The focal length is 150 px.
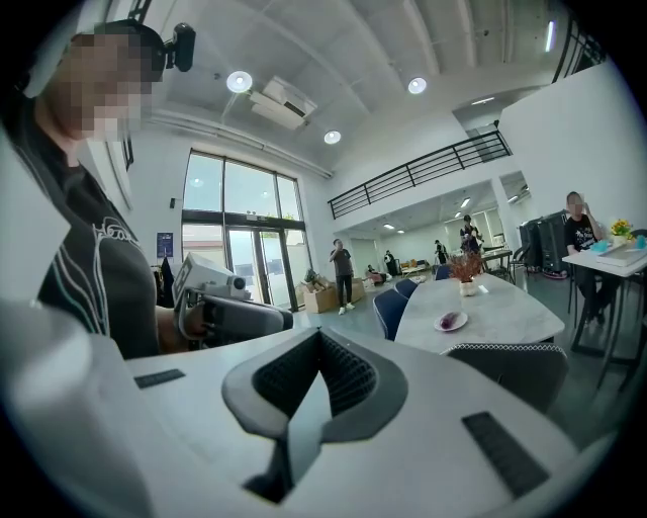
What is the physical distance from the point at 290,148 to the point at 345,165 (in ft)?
7.157

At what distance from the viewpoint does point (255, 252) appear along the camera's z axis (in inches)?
148.75

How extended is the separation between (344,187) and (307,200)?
5.233ft

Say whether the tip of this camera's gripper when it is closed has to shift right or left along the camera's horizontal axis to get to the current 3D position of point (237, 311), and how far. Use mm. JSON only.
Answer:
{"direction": "left", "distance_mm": 84}

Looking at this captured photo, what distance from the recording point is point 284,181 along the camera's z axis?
501.7 cm

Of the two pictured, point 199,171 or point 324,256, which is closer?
point 199,171

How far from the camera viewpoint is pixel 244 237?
3625 mm

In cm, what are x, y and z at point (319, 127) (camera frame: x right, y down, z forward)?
(-7.4, -436.3, 434.2)

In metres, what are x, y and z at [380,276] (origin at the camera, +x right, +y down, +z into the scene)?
(2.663, 0.980, 6.657)

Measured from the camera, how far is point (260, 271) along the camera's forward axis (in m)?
3.792

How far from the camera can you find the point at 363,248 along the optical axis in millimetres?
7021

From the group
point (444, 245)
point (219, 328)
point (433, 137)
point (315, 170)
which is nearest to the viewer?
point (219, 328)

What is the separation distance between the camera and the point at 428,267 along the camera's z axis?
21.573 feet

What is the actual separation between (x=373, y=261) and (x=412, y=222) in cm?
260.6

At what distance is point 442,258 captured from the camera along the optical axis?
6.335m

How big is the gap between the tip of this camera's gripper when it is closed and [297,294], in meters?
4.532

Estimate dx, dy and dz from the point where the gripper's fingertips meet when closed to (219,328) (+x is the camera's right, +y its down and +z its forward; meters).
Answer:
(-0.110, 0.031, 0.040)

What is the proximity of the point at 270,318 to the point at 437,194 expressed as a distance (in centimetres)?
503.2

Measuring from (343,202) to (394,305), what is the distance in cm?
534.1

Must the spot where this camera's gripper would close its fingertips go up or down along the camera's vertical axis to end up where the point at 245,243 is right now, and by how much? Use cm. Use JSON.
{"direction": "up", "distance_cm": 35.4}

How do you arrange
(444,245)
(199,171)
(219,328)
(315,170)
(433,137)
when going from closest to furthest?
(219,328) < (199,171) < (433,137) < (315,170) < (444,245)

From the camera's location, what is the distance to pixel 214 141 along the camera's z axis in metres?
2.859

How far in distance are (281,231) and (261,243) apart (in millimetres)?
771

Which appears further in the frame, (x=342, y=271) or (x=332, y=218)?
(x=332, y=218)

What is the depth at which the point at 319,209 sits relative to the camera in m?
5.589

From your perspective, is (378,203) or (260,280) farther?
(378,203)

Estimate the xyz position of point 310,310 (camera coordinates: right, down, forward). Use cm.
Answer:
(-30.6, 149.0, 399.4)
